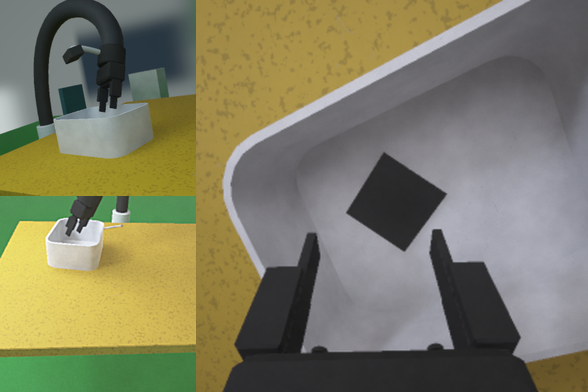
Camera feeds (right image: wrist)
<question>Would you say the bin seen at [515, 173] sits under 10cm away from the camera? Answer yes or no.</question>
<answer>no</answer>
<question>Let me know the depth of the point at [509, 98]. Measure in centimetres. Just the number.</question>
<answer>21.2</answer>
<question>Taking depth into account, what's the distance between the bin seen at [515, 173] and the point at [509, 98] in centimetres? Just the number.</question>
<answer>5.5</answer>
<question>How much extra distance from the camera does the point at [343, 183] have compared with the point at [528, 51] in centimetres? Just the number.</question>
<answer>3.9</answer>
